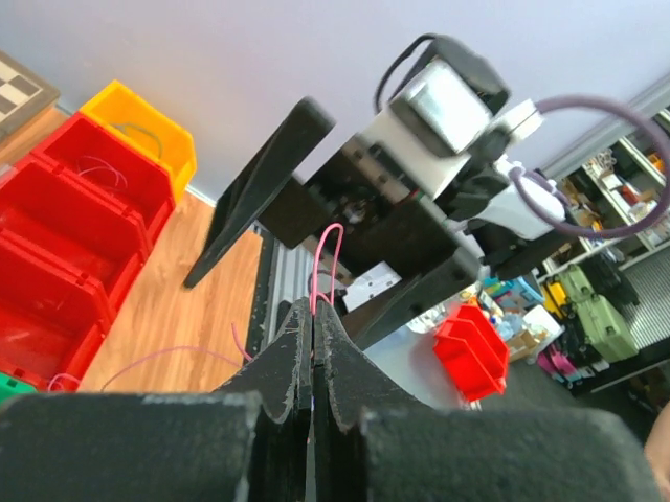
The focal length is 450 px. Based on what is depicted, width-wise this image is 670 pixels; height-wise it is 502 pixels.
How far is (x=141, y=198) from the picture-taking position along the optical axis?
652mm

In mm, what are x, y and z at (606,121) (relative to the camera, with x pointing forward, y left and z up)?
(792, -465, 222)

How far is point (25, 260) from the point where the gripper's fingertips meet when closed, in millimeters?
408

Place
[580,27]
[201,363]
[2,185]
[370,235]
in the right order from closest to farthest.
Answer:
[370,235], [2,185], [201,363], [580,27]

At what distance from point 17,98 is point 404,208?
2.002ft

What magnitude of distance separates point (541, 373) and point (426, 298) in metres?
4.087

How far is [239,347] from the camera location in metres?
0.660

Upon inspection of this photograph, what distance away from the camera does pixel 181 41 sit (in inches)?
27.18

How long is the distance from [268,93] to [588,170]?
15.348 ft

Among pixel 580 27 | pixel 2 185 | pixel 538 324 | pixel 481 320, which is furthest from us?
pixel 538 324

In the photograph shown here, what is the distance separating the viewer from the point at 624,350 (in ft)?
12.397

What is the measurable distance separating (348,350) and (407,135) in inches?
7.35

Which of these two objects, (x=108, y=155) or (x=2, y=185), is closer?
(x=2, y=185)

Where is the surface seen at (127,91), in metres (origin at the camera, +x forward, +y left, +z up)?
(0.688, 0.323, 0.248)

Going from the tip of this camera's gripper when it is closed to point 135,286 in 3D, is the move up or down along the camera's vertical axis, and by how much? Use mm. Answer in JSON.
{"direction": "down", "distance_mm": 28}

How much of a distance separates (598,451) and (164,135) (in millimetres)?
784

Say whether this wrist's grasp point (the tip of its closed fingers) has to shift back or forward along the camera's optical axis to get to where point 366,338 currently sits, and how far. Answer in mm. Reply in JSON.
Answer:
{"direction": "forward", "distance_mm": 121}

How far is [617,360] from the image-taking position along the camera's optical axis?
154.56 inches

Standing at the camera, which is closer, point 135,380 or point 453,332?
point 135,380

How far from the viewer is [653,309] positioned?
13.278 feet

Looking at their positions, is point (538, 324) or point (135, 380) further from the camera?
point (538, 324)

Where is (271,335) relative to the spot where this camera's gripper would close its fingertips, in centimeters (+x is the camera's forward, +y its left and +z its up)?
(57.5, 9.5, -11.7)

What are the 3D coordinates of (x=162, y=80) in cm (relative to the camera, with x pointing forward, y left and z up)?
(72.9, 28.2, 28.0)

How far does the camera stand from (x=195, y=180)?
0.841 metres

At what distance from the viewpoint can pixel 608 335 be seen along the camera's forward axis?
12.169 feet

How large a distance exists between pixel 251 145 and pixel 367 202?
579 millimetres

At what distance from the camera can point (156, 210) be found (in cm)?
65.2
